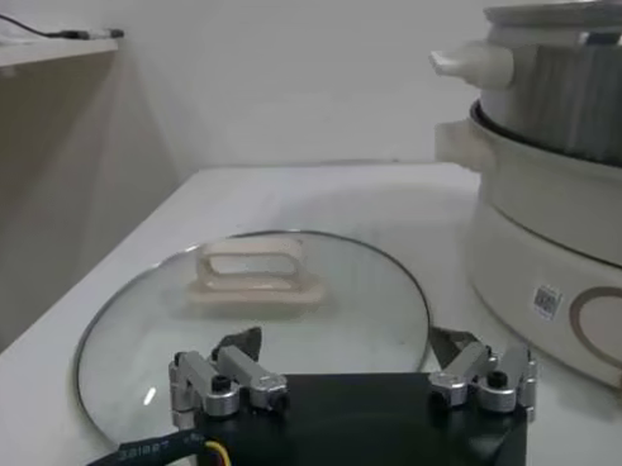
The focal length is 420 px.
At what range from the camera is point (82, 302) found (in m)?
0.40

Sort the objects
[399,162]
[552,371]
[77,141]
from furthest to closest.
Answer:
[77,141]
[399,162]
[552,371]

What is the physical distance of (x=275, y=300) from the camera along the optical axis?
1.078 feet

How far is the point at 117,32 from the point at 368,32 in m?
0.37

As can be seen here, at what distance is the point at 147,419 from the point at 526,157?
289mm

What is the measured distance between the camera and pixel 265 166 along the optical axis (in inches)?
27.34

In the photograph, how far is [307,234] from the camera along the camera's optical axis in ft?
1.53

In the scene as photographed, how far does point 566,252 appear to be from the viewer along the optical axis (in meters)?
0.24

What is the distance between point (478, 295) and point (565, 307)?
0.11 m

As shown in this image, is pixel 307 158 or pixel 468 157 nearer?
pixel 468 157

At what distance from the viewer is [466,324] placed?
1.060 feet

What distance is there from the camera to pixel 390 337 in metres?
0.31

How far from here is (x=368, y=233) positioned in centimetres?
46.8

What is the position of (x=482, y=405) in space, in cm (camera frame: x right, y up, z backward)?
(6.3, -6.3, -14.9)

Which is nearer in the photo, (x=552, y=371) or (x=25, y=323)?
(x=552, y=371)

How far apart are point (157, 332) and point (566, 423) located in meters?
0.30

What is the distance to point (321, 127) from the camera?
65.8 cm

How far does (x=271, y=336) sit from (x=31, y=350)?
0.20 m

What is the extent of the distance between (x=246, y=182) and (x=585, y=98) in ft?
1.62

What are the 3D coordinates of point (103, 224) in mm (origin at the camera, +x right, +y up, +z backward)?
(-390, 15, -791)

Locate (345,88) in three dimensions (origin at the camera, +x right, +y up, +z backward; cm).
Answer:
(5.2, 21.8, -62.5)

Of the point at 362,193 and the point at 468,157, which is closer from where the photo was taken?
the point at 468,157

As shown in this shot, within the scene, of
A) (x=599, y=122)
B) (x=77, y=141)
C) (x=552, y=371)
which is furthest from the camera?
(x=77, y=141)
